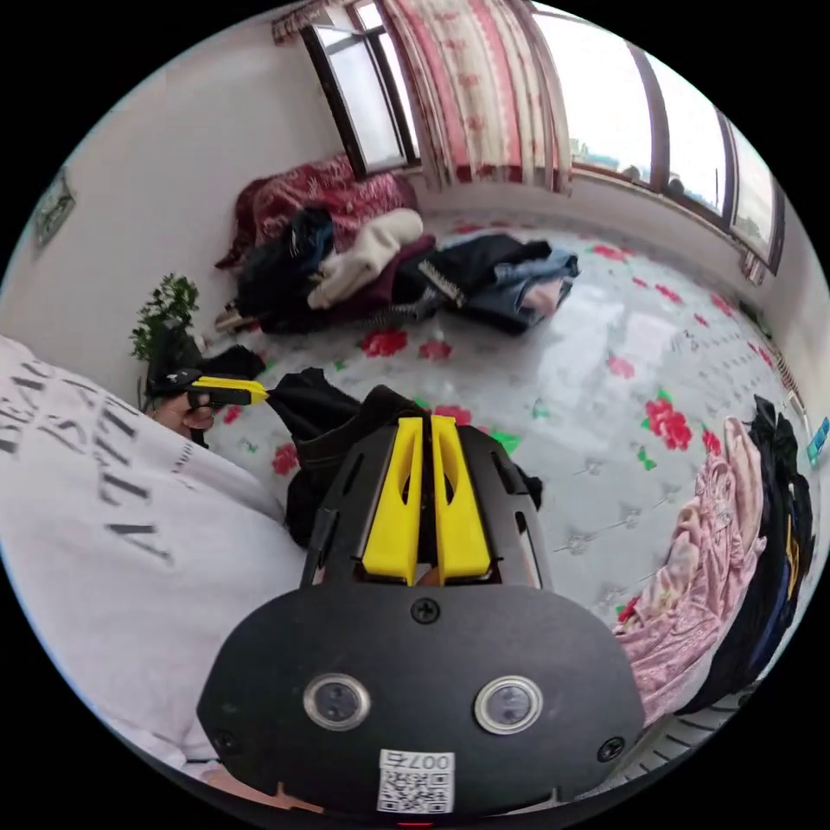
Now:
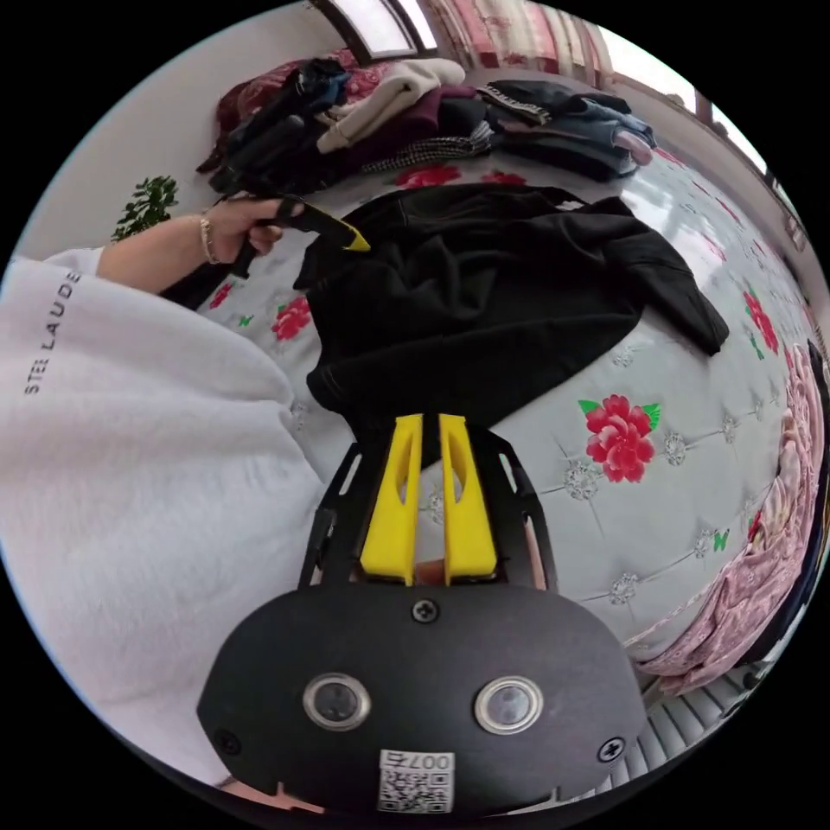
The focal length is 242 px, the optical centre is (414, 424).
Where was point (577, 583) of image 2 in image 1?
hidden
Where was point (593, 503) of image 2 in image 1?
hidden
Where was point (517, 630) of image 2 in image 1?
on the gripper
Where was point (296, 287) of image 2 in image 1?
[288, 434]
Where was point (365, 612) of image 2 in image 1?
on the gripper
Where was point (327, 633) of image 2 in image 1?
on the gripper
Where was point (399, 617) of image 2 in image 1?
on the gripper
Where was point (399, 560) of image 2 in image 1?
on the gripper
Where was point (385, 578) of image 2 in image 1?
on the gripper
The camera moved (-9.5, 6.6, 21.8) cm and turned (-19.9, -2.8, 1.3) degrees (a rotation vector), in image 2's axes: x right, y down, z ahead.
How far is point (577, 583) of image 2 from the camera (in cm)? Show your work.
In image 1: hidden, so can't triangulate
Estimated depth ≈ 16.0 cm
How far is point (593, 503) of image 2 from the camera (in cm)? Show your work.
In image 1: hidden, so can't triangulate
Estimated depth ≈ 17.3 cm
